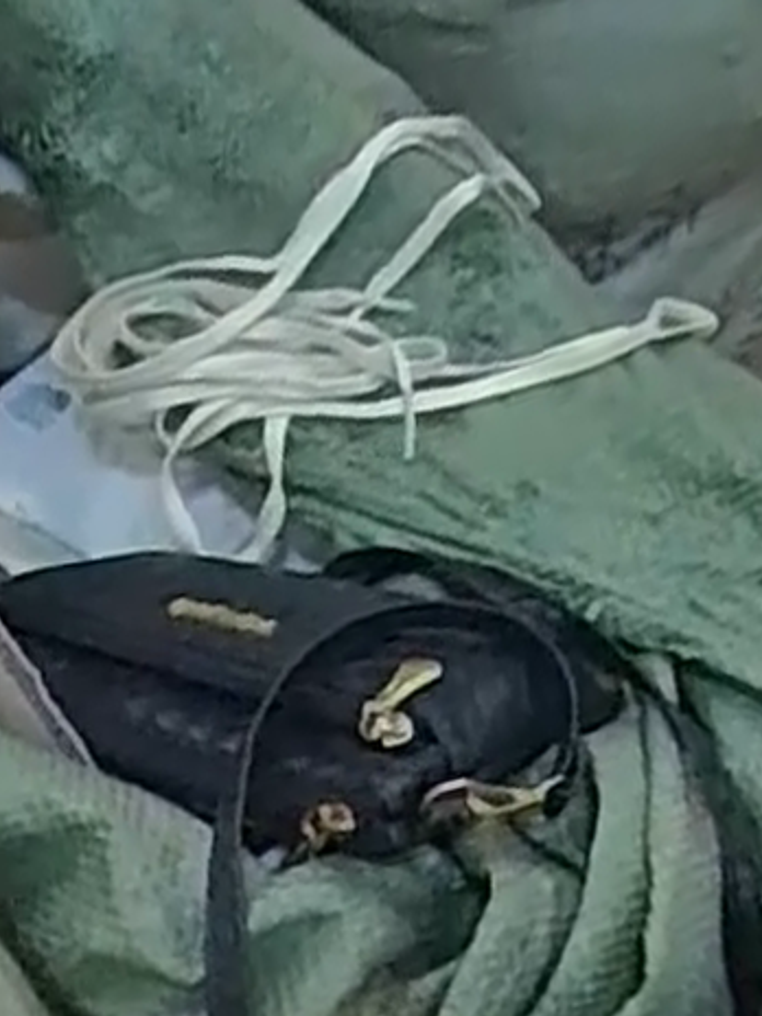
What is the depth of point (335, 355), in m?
0.599
